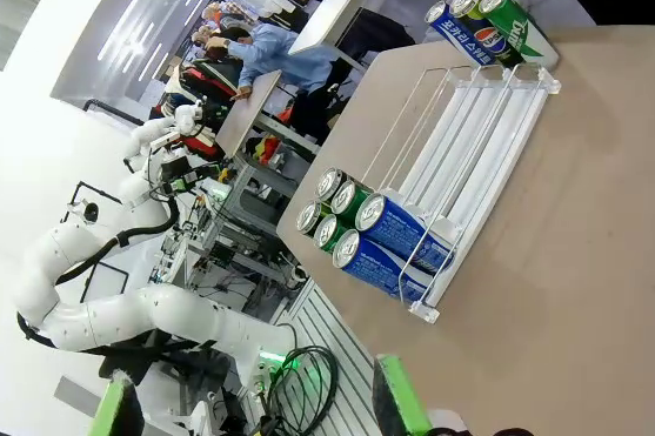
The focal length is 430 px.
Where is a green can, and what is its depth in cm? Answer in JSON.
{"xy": [352, 194], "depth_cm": 56.6}
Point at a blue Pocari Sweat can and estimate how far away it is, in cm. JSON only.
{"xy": [386, 223], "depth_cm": 48.4}
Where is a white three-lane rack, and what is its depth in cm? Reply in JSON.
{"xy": [452, 168], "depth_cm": 61.2}
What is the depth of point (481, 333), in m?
0.455
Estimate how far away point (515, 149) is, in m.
0.500
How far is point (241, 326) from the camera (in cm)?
104.8
